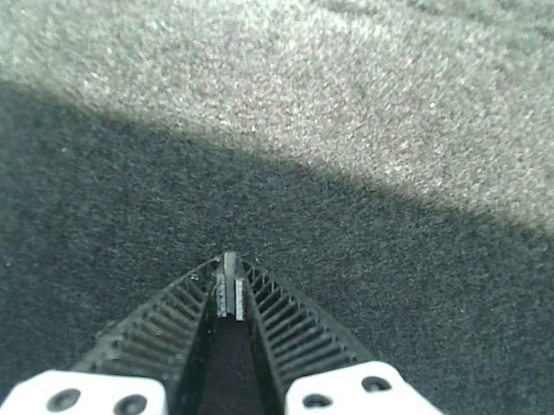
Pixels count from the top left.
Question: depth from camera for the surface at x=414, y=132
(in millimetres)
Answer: About 143 mm.

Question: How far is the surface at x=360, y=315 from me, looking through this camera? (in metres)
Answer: About 0.15 m.

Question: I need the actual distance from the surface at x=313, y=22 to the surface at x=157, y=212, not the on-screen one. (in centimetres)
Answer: About 9 cm.

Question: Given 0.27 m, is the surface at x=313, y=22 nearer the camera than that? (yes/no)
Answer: Yes.

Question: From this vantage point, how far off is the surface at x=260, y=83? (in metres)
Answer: About 0.14 m.

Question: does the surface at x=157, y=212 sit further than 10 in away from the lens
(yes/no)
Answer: No.

